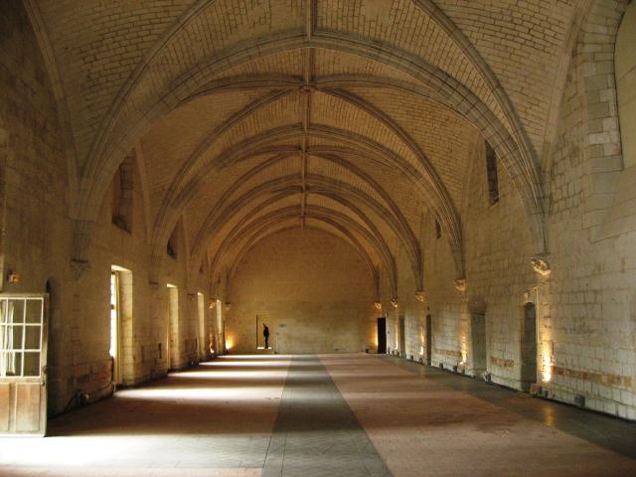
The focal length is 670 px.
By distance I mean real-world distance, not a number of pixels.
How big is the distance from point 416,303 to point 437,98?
10.9m

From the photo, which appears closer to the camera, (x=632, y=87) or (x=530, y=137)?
(x=632, y=87)

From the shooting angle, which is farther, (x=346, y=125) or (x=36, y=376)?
(x=346, y=125)

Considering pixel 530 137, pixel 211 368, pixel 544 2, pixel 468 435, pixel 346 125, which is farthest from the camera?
pixel 211 368

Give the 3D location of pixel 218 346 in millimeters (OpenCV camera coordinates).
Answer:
(-4191, 4525, 28312)

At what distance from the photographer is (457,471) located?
18.4 ft

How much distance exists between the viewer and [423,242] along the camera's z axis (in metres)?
20.2

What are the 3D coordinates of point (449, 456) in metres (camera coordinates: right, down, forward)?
(1.22, 2.03, 6.27)

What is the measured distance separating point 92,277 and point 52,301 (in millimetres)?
1704

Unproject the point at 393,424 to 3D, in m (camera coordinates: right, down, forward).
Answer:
(0.92, 2.29, 8.29)

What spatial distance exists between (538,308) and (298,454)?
603 cm

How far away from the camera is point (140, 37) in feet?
32.5

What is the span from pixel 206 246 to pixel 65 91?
11.7m

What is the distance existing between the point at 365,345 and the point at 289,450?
24.4 meters

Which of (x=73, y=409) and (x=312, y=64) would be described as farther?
(x=312, y=64)

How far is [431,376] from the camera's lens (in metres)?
15.6

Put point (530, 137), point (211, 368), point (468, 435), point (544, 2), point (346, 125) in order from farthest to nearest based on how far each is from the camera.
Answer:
1. point (211, 368)
2. point (346, 125)
3. point (530, 137)
4. point (544, 2)
5. point (468, 435)

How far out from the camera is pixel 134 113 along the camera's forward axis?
1083 cm

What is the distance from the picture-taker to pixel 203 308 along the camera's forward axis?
2419 cm

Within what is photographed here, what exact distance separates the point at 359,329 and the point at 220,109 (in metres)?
18.6

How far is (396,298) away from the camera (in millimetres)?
25547

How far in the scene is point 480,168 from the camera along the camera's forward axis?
14.1 metres

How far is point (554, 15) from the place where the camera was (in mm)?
9055
